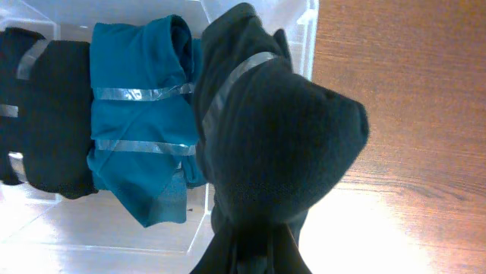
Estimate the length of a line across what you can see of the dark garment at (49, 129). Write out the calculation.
True size ≈ 16.5 cm
Endpoints: (46, 48), (52, 192)
Size in the image = √((52 − 46)² + (192 − 48)²) = 144 px
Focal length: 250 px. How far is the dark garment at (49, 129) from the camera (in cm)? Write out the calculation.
Distance = focal length × true size ÷ size in the image = 250 × 16.5 ÷ 144 = 28.6 cm
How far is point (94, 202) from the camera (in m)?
0.343
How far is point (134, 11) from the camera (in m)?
0.270
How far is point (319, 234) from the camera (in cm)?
35.7
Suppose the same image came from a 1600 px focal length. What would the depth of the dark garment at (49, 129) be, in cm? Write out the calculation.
Distance = focal length × true size ÷ size in the image = 1600 × 16.5 ÷ 144 = 183.3 cm
